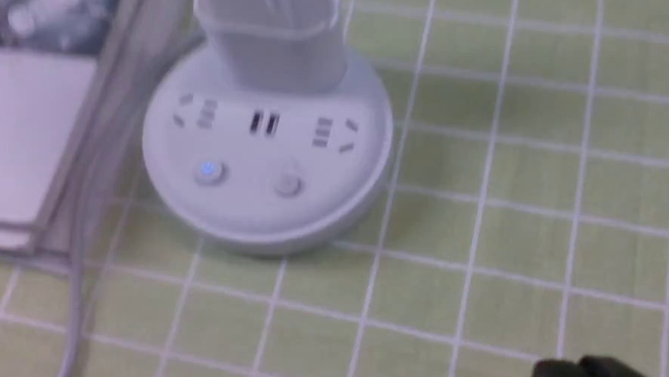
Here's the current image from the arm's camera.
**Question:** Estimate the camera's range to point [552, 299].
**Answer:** Point [552, 299] is at a depth of 34.0 cm.

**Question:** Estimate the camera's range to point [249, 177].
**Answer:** Point [249, 177] is at a depth of 34.8 cm.

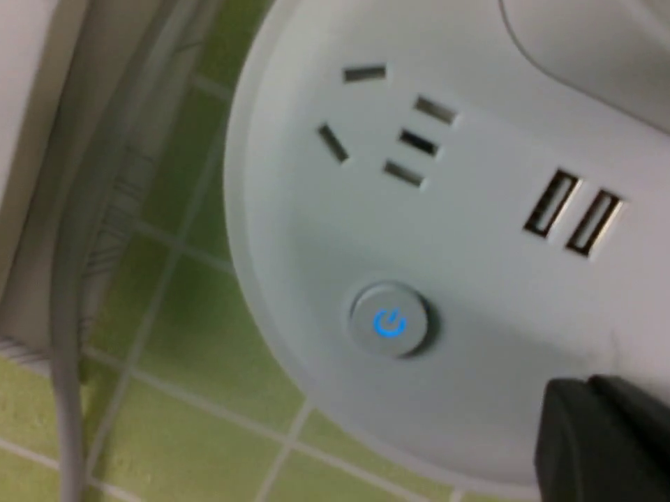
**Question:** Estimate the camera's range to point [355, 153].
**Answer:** Point [355, 153] is at a depth of 11.7 cm.

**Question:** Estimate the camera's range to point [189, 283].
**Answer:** Point [189, 283] is at a depth of 16.2 cm.

